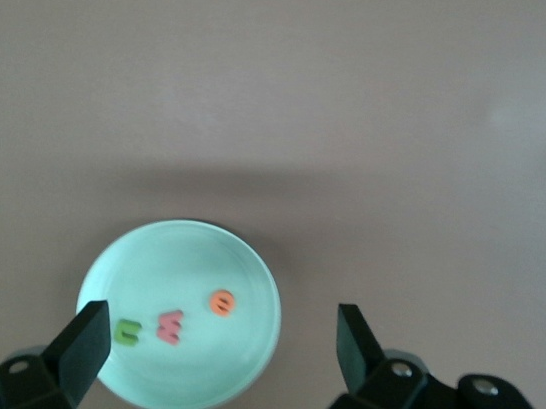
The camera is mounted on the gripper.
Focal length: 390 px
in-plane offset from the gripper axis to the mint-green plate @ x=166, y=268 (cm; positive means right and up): -7.5, -6.7
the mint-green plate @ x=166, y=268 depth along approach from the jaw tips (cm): 22.7
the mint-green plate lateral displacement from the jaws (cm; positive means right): -7.5
